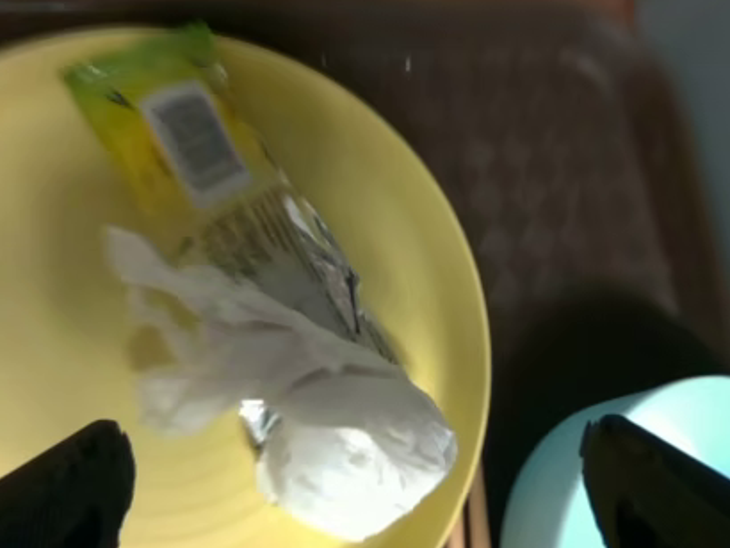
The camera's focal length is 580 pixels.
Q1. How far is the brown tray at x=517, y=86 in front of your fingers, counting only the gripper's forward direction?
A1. Around 0.161 m.

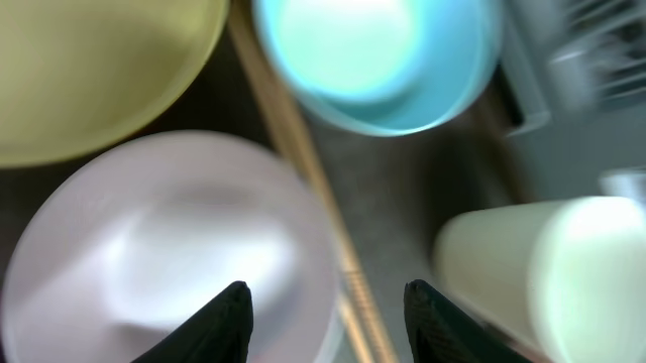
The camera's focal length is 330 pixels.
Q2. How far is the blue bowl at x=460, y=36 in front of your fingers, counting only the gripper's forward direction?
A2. Around 0.122 m.

